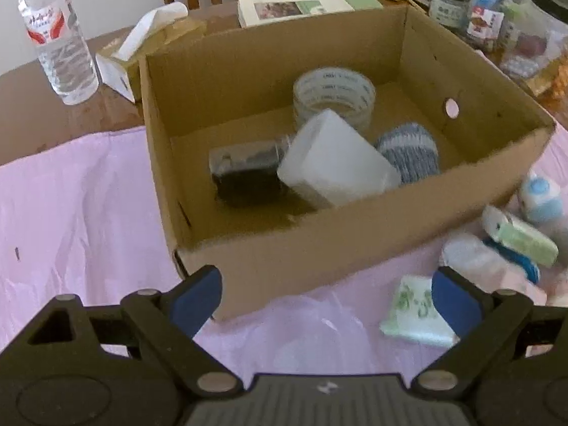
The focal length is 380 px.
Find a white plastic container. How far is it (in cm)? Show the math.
Pixel: (330, 164)
Edge pixels: (308, 201), (365, 140)
Size in pixels = √((365 - 308)² + (201 - 140)²) = 83 px
True size ≈ 6.4 cm
Depth = focal length · true size / size in pixels = 380 · 6.4 / 83 = 29.3 cm
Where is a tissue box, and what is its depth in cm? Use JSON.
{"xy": [122, 75], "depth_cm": 39.4}
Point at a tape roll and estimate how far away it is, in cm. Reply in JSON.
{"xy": [346, 92], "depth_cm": 40.4}
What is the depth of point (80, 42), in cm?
38.3
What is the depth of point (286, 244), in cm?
19.8
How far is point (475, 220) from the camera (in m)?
0.320
